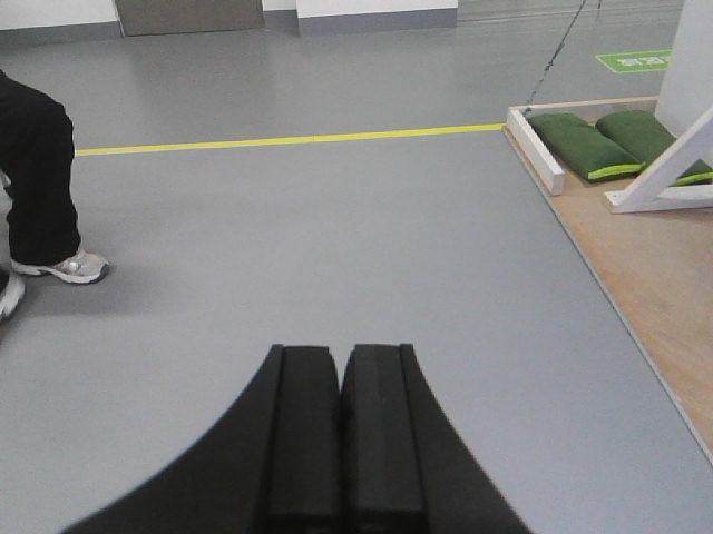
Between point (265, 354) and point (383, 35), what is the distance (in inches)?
100.55

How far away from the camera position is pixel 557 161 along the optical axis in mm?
1934

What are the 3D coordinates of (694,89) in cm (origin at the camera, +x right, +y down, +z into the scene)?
(117.0, -51.0, 184.8)

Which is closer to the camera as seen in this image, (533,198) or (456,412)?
(456,412)

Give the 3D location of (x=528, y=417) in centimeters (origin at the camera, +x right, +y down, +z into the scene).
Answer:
(37.3, 35.6, 111.9)

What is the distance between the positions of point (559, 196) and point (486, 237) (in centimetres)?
31.8

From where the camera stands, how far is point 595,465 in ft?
3.365

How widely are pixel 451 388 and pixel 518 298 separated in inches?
13.63

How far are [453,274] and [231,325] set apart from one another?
0.608 meters

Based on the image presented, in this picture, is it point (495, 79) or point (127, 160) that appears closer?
point (127, 160)

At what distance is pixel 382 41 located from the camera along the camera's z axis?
10.561 ft

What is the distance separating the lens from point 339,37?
335.4cm

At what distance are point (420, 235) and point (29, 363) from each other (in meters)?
1.086

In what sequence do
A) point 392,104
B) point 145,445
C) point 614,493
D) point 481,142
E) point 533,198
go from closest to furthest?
point 614,493
point 145,445
point 533,198
point 481,142
point 392,104

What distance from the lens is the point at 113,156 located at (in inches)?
88.28

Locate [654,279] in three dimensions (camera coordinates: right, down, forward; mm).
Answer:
(790, 96, 1411)

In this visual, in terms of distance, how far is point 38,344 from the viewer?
1.400 m

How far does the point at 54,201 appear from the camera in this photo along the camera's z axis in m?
1.474

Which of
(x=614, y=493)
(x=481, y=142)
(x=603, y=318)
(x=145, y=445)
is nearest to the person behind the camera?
(x=614, y=493)

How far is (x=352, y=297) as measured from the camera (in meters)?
1.454

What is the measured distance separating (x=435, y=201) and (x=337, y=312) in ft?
1.906

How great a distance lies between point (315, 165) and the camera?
205.1 cm

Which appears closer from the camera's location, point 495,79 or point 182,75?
point 495,79
